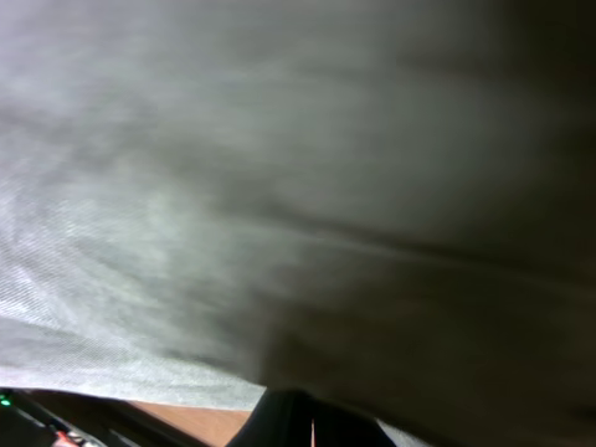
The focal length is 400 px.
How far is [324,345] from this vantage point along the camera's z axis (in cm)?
10.1

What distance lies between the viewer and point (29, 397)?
0.326m

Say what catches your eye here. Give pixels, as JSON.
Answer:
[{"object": "grey cloth", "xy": [169, 175]}]

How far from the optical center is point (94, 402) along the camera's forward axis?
1.030 feet

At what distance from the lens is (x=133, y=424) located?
30.5 cm

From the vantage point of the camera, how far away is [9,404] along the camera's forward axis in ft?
1.079

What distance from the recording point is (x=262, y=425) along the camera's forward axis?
5.9 cm
